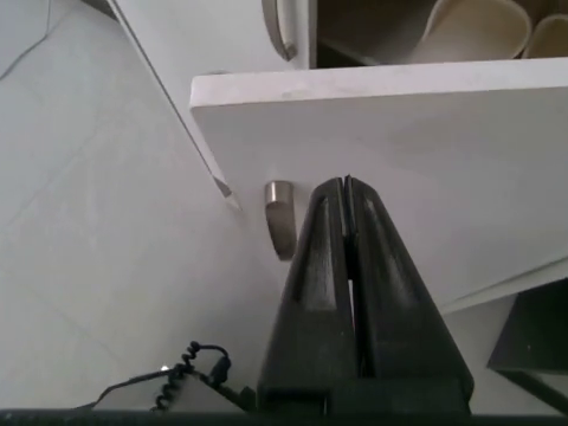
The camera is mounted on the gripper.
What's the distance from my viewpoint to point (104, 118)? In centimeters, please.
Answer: 106.4 centimeters
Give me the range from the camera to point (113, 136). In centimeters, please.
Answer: 103.9 centimeters
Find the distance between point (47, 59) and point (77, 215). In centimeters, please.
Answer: 52.8 centimeters
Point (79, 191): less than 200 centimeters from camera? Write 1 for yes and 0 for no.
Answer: 1
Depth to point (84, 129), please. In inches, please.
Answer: 41.7 inches
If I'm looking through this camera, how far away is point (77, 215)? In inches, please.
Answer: 37.9 inches
